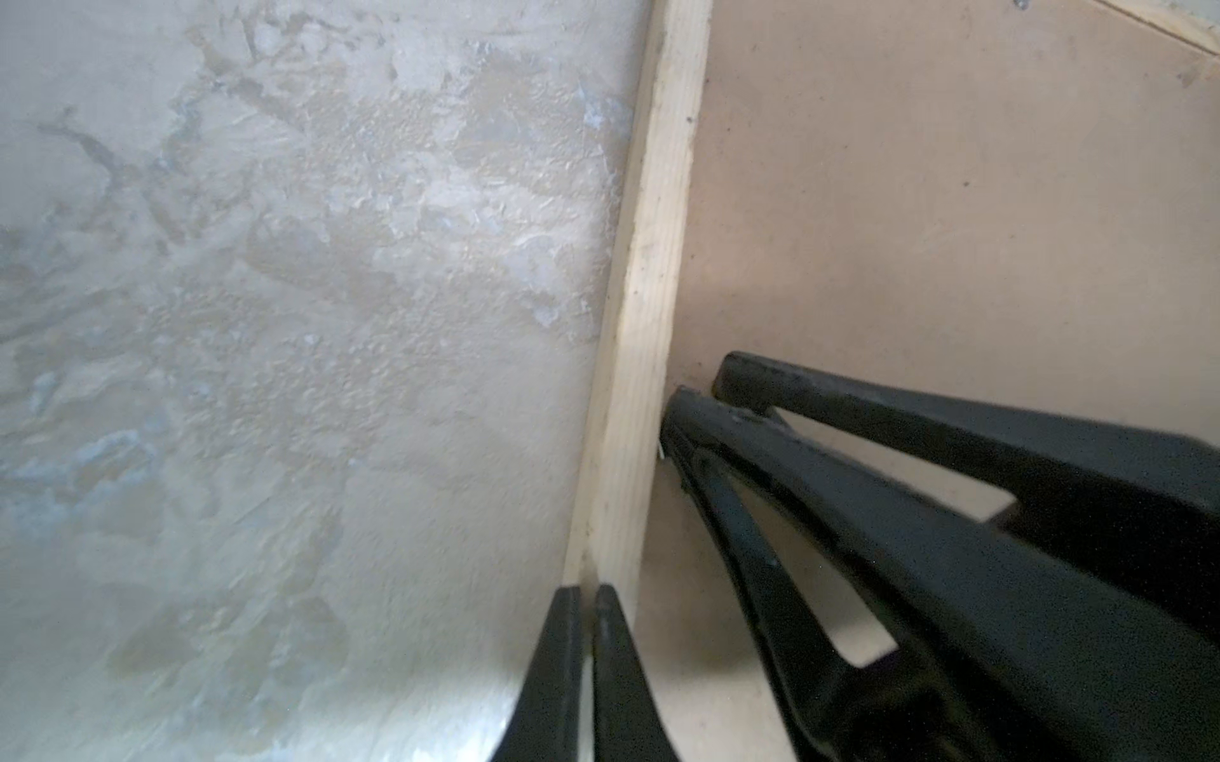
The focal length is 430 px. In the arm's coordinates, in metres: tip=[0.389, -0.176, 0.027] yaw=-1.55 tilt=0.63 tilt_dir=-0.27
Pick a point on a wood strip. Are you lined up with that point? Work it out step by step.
Wood strip: pixel (637, 321)
Spot straight below the gripper: (568, 582)
Gap right in the image ≈ 0.013 m
Gap up in the image ≈ 0.063 m
Image right, in the arm's axes = (cos(yaw), sin(yaw)) = (cos(-1.55), sin(-1.55)) = (0.021, -1.000)
Image up, in the arm's axes = (-sin(yaw), cos(yaw)) = (1.000, 0.021)
Move = gap right · image right + gap up · image up = 0.013 · (0.021, -1.000) + 0.063 · (1.000, 0.021) = (0.063, -0.012) m
New position = tip + move = (0.389, -0.176) + (0.063, -0.012) = (0.452, -0.188) m
Length of the move = √(0.063² + (-0.012)²) = 0.064 m
Lined up (within 0.02 m)? 0.064 ≥ 0.02, so no
